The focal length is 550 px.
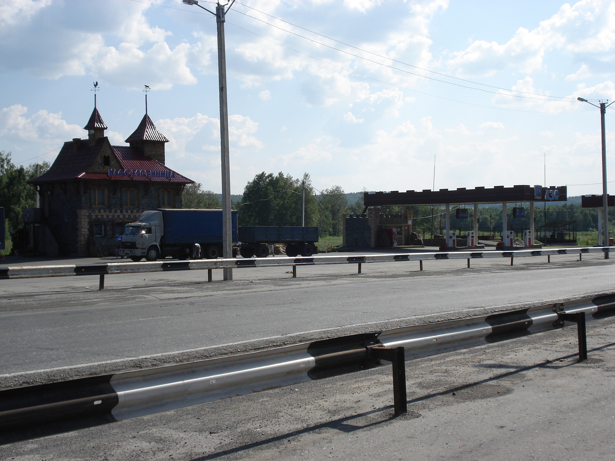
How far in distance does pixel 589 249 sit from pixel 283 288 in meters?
21.5

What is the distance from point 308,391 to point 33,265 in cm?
3299

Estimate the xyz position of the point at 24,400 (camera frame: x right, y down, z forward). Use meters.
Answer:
(-1.54, 0.93, 3.01)

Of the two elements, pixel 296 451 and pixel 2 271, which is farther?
pixel 2 271

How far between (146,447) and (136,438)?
289 mm

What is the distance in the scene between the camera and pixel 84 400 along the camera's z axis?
10.5 feet

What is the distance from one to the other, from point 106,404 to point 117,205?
43.9 metres

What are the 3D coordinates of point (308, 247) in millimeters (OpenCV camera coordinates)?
(61, 1354, 43562)

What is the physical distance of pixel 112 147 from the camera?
45.2 m

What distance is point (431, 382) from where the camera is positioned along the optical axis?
19.8 feet

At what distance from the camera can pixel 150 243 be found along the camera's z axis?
3456 cm

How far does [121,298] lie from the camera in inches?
506

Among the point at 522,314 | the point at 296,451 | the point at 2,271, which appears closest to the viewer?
the point at 296,451

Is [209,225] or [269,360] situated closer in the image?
[269,360]

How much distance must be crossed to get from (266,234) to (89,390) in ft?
124

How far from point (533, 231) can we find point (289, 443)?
53.9 meters

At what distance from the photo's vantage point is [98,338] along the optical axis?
792cm

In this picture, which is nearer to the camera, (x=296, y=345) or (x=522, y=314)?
(x=296, y=345)

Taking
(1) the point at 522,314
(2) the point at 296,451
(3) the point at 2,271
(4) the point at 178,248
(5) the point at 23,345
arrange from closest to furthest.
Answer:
1. (2) the point at 296,451
2. (1) the point at 522,314
3. (5) the point at 23,345
4. (3) the point at 2,271
5. (4) the point at 178,248

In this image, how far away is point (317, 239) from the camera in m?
44.1

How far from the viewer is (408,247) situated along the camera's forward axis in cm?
5375

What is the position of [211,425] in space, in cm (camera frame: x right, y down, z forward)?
(-81, 165, 467)

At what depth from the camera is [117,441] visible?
14.2ft
